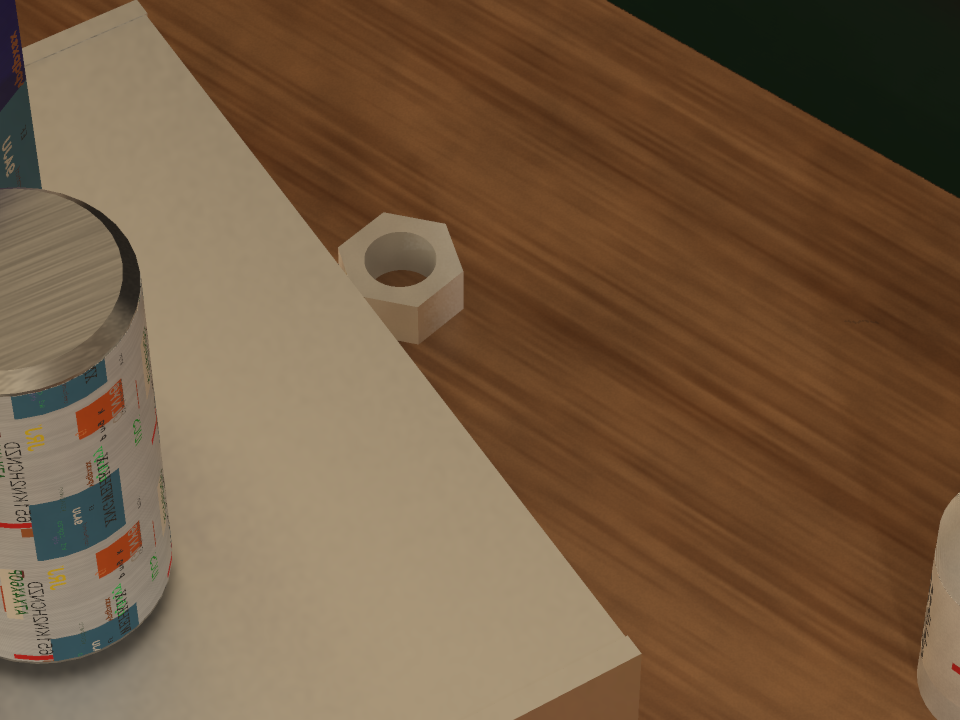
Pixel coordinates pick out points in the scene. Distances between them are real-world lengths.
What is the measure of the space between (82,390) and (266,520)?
0.125 m

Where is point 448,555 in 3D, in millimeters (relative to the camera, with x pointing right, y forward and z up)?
(-8, 1011, -53)

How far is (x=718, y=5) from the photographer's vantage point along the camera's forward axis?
56.66 inches

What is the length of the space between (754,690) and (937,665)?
0.203ft

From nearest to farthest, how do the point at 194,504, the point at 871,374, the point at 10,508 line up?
the point at 10,508 < the point at 194,504 < the point at 871,374

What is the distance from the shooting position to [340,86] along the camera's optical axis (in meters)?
1.364

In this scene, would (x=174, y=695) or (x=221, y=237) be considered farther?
(x=221, y=237)

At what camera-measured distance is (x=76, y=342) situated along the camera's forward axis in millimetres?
900

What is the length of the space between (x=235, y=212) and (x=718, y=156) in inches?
11.81

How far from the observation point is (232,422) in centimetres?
104.0

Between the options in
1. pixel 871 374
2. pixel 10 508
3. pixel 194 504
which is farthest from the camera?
pixel 871 374

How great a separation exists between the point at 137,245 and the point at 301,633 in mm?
145

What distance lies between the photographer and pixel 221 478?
3.371ft

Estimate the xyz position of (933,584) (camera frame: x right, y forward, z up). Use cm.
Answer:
(14.0, 115.7, -6.9)

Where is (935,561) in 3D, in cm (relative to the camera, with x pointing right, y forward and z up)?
(14.0, 115.1, -6.2)

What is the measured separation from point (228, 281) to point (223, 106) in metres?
0.296

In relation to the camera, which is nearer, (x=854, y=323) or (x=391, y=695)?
(x=391, y=695)

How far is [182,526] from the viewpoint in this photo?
1.017 metres

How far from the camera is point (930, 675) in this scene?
1.182 metres

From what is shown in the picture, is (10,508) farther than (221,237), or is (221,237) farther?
(221,237)

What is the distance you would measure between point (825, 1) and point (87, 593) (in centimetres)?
52.4

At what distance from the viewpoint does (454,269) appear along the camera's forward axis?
128.3 cm

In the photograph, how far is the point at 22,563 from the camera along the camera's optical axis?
94.9 cm
